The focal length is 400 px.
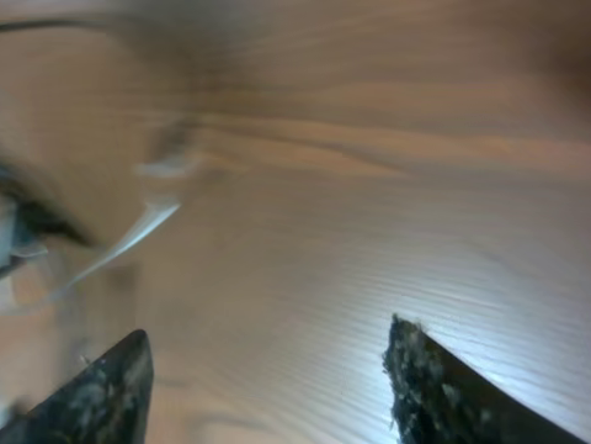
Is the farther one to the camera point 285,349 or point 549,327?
point 285,349

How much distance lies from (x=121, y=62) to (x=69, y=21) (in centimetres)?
12.5

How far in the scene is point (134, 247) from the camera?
0.363 meters

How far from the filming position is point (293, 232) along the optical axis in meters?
0.253

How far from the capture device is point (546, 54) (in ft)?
0.562

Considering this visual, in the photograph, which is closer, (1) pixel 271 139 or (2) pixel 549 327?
(2) pixel 549 327

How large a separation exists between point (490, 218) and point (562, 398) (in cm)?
8.0

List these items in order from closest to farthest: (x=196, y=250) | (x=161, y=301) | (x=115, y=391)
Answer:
(x=115, y=391), (x=196, y=250), (x=161, y=301)

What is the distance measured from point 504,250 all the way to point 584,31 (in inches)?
3.59

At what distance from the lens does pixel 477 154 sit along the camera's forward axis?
18.9 cm

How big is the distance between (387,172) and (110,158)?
0.936 feet

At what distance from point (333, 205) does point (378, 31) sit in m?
0.095

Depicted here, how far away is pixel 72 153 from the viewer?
0.428 metres

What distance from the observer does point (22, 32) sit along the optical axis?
49.4cm

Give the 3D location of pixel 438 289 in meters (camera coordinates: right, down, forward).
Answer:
(0.070, 0.033, 0.203)

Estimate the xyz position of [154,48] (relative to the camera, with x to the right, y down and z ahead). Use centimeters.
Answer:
(-11.9, -14.6, 32.5)

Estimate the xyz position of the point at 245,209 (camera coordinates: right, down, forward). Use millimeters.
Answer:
(-35, -9, 275)

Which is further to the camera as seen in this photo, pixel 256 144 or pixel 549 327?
pixel 256 144

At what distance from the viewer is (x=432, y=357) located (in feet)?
0.246

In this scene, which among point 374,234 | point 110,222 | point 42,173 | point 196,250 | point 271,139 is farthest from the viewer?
point 42,173

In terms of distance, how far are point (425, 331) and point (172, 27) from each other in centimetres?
28.5

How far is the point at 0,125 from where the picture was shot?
0.565m

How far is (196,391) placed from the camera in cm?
32.3
